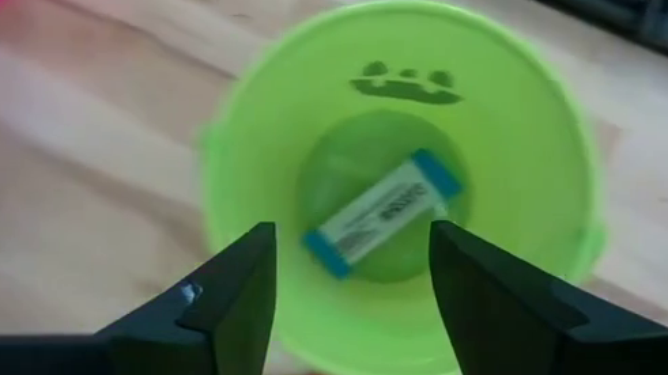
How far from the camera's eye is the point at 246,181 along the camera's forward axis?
0.672ft

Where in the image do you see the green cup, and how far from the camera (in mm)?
(516, 159), 204 mm

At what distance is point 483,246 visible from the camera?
91mm

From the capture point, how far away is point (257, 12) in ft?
0.956

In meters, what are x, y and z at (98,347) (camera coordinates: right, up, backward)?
(-0.018, -0.012, -0.034)

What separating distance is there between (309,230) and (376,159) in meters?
0.060

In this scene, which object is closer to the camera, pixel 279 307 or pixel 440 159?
pixel 279 307

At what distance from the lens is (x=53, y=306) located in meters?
0.292

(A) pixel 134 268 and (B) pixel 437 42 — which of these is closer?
(B) pixel 437 42

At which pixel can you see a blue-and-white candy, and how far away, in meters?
(381,212), 0.266 meters

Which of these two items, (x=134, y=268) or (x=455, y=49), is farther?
(x=134, y=268)

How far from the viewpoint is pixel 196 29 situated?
29.4 centimetres

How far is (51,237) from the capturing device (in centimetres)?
29.4

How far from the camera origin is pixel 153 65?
29.5 cm

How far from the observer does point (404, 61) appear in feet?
0.705

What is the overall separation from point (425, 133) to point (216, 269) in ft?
0.697

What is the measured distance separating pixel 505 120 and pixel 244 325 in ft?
0.547

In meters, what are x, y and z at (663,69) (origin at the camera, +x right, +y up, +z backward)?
(0.201, 0.072, -0.270)

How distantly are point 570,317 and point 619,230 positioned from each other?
24.5 centimetres
